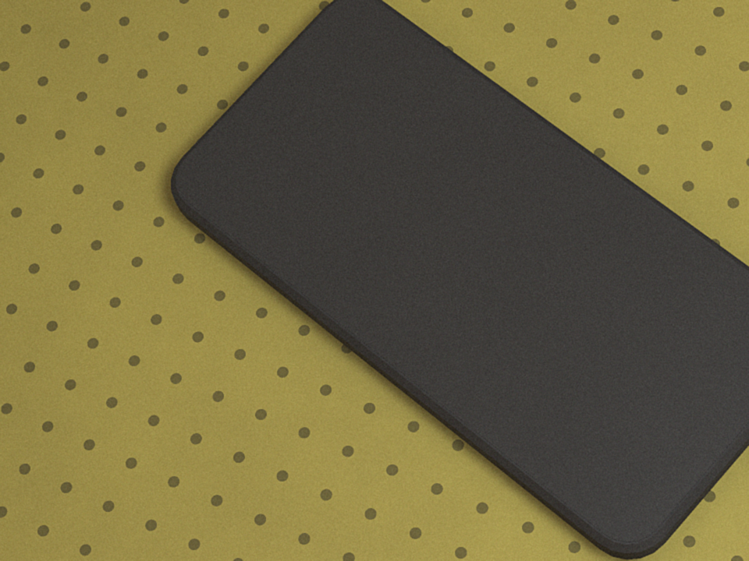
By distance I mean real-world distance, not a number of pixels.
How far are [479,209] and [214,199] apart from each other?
62mm

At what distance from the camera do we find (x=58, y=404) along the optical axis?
549 mm

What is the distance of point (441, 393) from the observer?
52.8cm

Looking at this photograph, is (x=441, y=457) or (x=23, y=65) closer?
(x=441, y=457)

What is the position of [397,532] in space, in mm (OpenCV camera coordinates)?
(5, 55, 526)

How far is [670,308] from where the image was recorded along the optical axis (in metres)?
0.528

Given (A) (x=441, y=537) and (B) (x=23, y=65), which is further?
(B) (x=23, y=65)

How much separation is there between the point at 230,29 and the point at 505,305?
0.103 m

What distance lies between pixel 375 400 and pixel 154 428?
0.051 m

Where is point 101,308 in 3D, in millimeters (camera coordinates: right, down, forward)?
(-64, 7, 556)

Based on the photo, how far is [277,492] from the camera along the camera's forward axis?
533 mm

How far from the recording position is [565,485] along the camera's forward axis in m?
0.516

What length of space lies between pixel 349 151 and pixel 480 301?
49mm

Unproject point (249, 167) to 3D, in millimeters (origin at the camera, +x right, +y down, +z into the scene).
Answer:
(-29, -26, 556)

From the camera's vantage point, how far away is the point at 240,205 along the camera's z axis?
553 mm

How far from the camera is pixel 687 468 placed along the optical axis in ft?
1.686

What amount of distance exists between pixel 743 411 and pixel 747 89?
0.082 metres

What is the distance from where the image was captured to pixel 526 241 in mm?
539

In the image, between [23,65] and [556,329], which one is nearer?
[556,329]

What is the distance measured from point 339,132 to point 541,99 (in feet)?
0.158

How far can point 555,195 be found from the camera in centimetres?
54.3
